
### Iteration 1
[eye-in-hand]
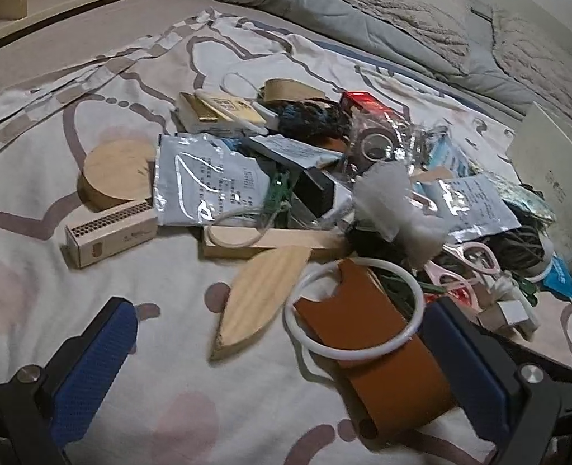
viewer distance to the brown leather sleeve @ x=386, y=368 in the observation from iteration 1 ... 17 centimeters

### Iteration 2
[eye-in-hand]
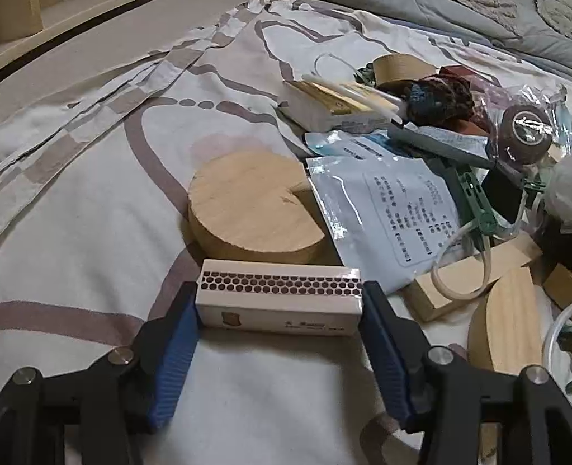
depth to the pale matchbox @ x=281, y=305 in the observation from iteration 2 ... 11 centimeters
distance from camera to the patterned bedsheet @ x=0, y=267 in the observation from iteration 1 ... 14 centimeters
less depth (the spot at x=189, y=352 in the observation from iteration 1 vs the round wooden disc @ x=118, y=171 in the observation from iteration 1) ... the spot at x=189, y=352 in the observation from iteration 1
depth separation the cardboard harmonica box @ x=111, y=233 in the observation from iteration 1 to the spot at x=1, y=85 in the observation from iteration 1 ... 9 centimeters
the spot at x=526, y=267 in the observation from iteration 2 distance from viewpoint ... 15 centimeters
